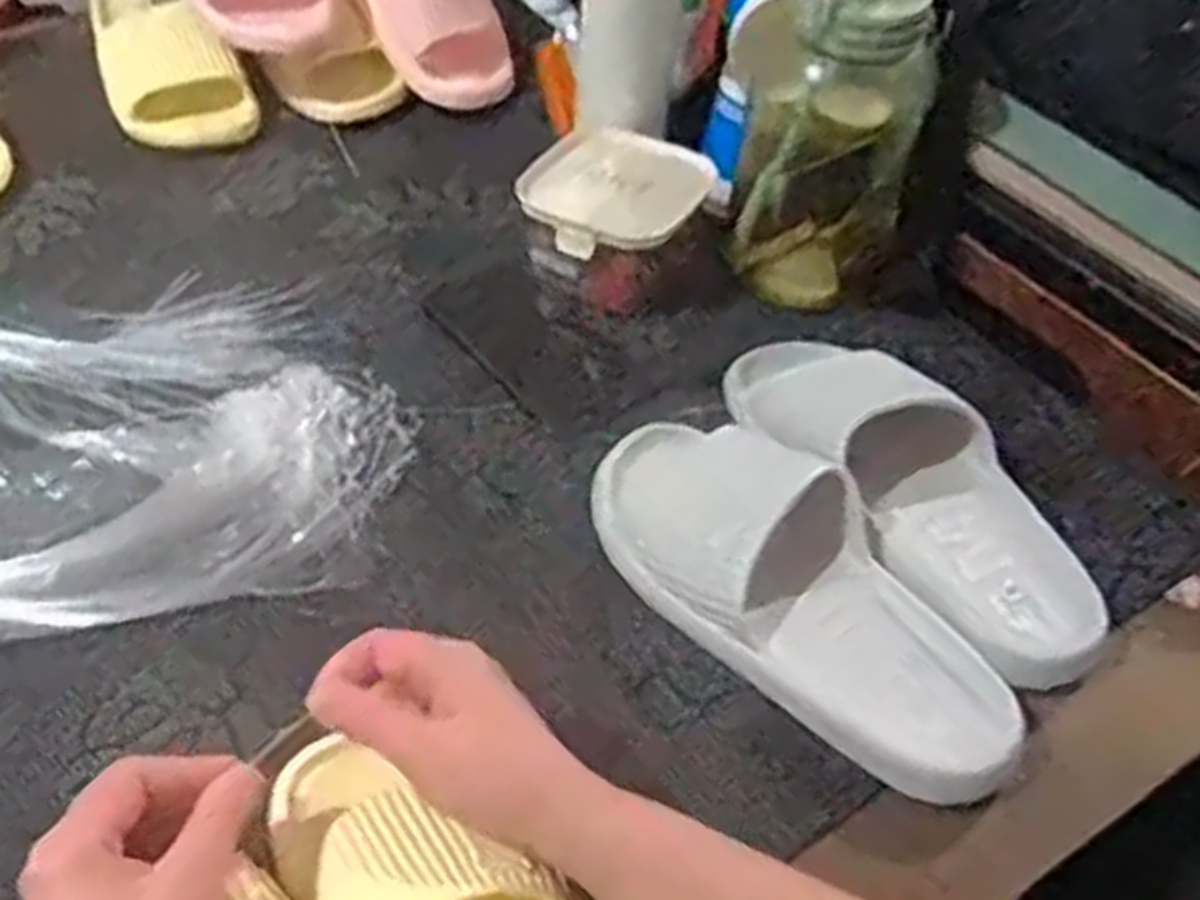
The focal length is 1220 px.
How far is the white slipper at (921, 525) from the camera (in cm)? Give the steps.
Edge pixels: (761, 346), (1088, 668)
True size parallel to the image plane ≈ 25.3 cm
Size in pixels = √((1088 - 761)² + (668 - 346)²) = 459 px
Distance from the camera = focal length × true size / size in pixels = 1220 × 25.3 / 459 = 67.2 cm
